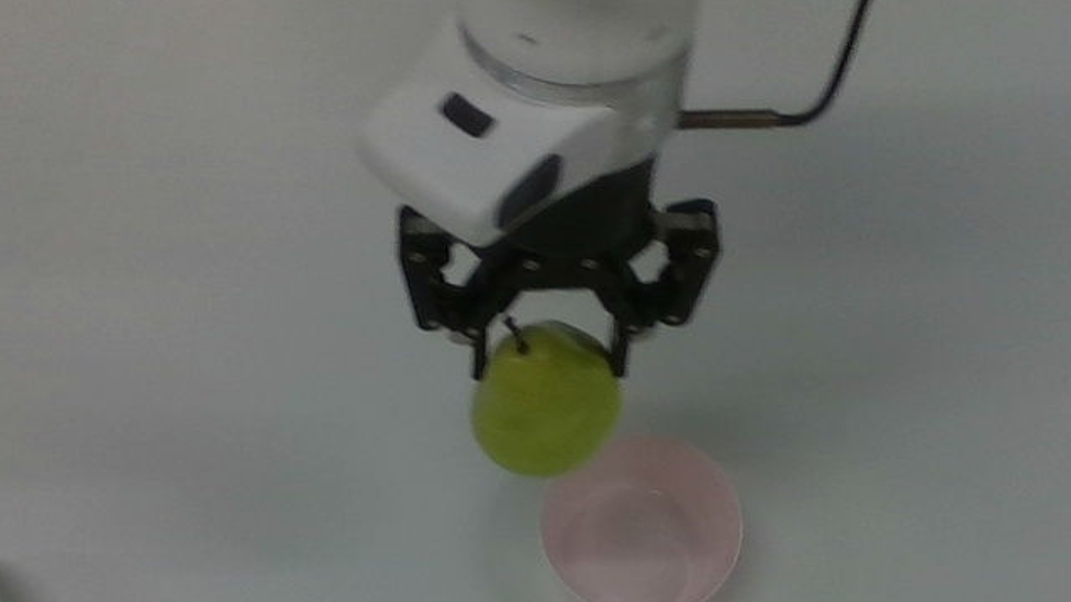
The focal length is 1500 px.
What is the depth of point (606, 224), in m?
0.597
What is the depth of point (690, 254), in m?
0.650
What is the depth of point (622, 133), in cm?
54.4
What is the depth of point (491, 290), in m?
0.662
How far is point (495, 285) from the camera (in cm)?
66.0
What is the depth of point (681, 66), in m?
0.540
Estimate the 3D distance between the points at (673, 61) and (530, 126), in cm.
5.6
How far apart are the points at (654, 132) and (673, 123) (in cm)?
1.5
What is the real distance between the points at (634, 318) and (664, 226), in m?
0.053
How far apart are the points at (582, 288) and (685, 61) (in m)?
0.147
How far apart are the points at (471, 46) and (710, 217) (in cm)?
16.2
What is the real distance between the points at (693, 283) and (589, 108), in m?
0.154
